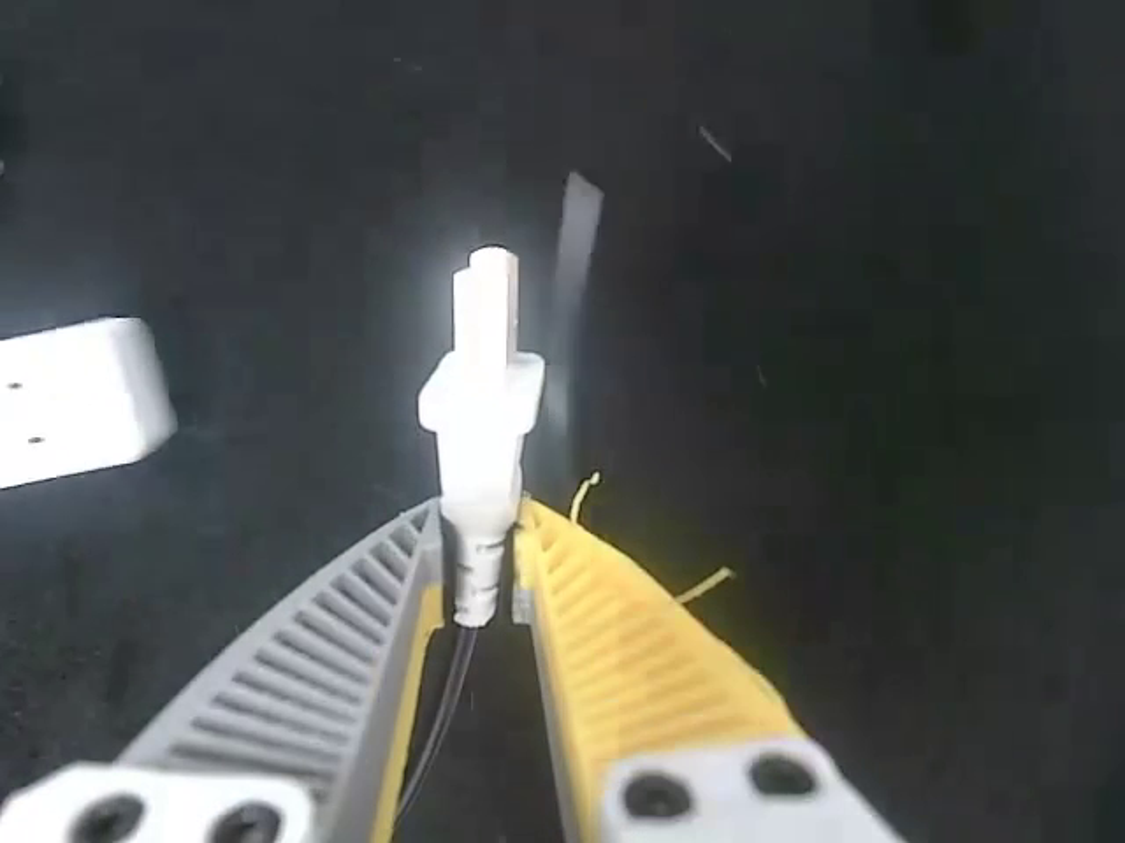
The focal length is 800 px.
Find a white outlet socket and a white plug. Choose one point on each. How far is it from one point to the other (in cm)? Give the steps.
White outlet socket: pixel (83, 396), depth ≈ 16.8 cm
White plug: pixel (479, 399), depth ≈ 11.1 cm
Gap across the image ≈ 8.7 cm
Depth gap = 16.8 − 11.1 = 5.7 cm
Total distance = √(gap across the image² + depth gap²) = √(8.7² + 5.7²) = 10.4 cm
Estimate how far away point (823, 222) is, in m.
0.204
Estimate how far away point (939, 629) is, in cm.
23.6
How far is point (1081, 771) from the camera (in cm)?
25.4
